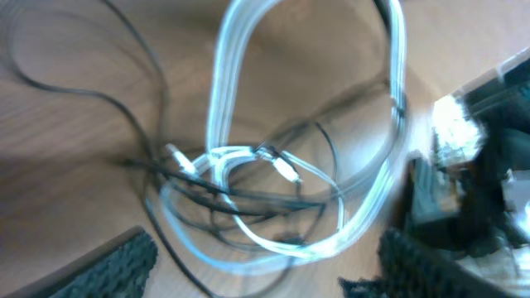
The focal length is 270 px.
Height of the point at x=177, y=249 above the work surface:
0 mm
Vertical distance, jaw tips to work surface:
208 mm
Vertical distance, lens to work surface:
295 mm
